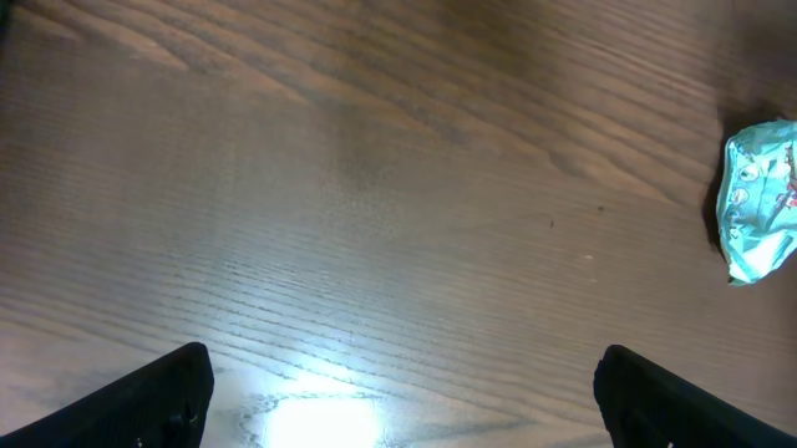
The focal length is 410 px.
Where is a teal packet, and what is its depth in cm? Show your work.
Position in the image: (756, 200)
Edges: (756, 126), (756, 280)
Size in the image = 280 - 126 = 154 px
True size ≈ 11.2 cm
Distance from the camera = focal length · true size / size in the image = 410 · 11.2 / 154 = 29.8 cm
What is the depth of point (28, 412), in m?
0.248
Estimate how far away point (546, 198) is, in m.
0.283
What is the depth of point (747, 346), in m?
0.315
